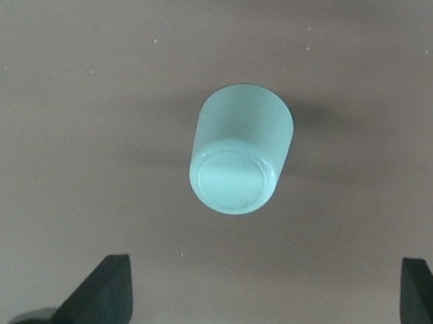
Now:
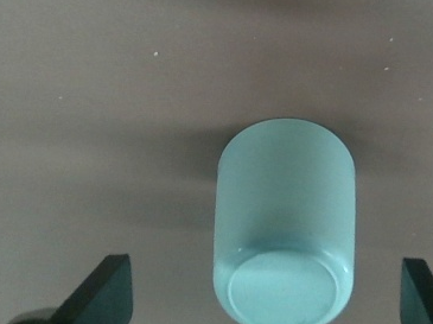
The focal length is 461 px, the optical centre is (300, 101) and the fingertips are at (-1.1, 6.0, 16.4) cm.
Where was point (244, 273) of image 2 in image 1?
[208, 167]
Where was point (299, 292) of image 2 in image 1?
[243, 182]
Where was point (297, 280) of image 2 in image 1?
[242, 174]
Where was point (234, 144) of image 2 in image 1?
[211, 98]
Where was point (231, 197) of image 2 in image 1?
[204, 128]
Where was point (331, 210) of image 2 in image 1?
[269, 137]
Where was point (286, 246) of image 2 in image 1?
[236, 150]
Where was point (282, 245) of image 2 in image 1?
[234, 148]
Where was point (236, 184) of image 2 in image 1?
[208, 120]
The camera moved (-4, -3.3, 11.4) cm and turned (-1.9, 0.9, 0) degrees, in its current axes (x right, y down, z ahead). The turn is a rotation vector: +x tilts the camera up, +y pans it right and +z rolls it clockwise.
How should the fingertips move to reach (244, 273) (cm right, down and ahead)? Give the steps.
In image 1: (208, 167)
Lens distortion: small
Without the rotation = (208, 167) rotated by (1.9, -0.9, 0) degrees = (201, 152)
Parallax in y = 152 - 273 = -121 px
Pixels from centre = 152 - 101 = 51 px
Depth = (focal length * move down - pixels from centre * move ahead) / parallax = (461 * (-3.3) - 51 * 11.4) / (-121) = (-1521.3 - 581.4) / (-121) = -2102.7 / (-121) = 17.4 cm
Right of the camera = (x - centre x) * depth / focal length = (244 - 300) * 17.4 / 461 = -2.1 cm
Down from the camera = (y - centre y) * depth / focal length = (273 - 101) * 17.4 / 461 = 6.5 cm
From the fingertips = (right, down, depth) - fingertips = (-2.1, 6.5, 17.4) - (-1.1, 6.0, 16.4) = (-1.0, 0.5, 1.0) cm
Would closing now pinch that exact spot? maybe
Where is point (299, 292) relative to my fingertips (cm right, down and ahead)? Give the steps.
In image 1: (243, 182)
Lens distortion: small
Without the rotation = (243, 182) rotated by (1.9, -0.9, 0) degrees = (236, 166)
Parallax in y = 166 - 292 = -126 px
Pixels from centre = 166 - 101 = 65 px
Depth = (focal length * move down - pixels from centre * move ahead) / parallax = (461 * (-3.3) - 65 * 11.4) / (-126) = (-1521.3 - 741) / (-126) = -2262.3 / (-126) = 18.0 cm
Right of the camera = (x - centre x) * depth / focal length = (299 - 300) * 18.0 / 461 = 0.0 cm
Down from the camera = (y - centre y) * depth / focal length = (292 - 101) * 18.0 / 461 = 7.5 cm
From the fingertips = (right, down, depth) - fingertips = (0.0, 7.5, 18.0) - (-1.1, 6.0, 16.4) = (1.1, 1.5, 1.6) cm
Would closing now pinch that exact spot? maybe
